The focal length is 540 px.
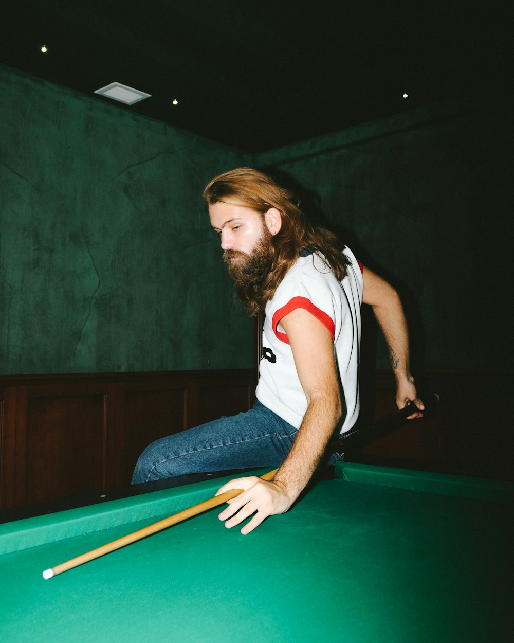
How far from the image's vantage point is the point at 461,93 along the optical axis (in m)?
3.79

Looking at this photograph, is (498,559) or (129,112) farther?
(129,112)

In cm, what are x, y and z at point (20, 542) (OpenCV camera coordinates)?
(-47, 44, 107)

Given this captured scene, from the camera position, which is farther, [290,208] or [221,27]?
[221,27]

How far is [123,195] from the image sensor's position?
4.04 metres

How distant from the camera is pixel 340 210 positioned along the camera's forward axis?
4.44m

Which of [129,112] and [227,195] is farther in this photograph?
[129,112]

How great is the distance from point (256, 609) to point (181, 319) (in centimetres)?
370

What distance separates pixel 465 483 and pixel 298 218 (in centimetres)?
111

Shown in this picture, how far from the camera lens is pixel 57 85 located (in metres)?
3.68

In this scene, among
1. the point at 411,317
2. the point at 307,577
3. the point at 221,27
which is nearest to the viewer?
the point at 307,577

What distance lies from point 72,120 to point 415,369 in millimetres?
3019

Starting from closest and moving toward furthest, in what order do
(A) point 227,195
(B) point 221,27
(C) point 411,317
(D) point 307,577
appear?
(D) point 307,577 → (A) point 227,195 → (B) point 221,27 → (C) point 411,317

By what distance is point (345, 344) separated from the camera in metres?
1.90

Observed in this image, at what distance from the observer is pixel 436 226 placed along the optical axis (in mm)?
3963

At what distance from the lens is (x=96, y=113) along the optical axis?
3.90 meters

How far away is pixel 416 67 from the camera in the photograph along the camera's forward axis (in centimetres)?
352

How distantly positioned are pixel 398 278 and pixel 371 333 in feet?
1.55

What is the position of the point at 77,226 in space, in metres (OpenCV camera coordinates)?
(-1.25, -0.66, 3.75)

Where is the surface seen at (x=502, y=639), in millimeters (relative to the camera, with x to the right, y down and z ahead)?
(331, 428, 725)

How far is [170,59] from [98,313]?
5.81 feet

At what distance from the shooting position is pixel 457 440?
3584 mm

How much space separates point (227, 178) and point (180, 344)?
8.31 feet
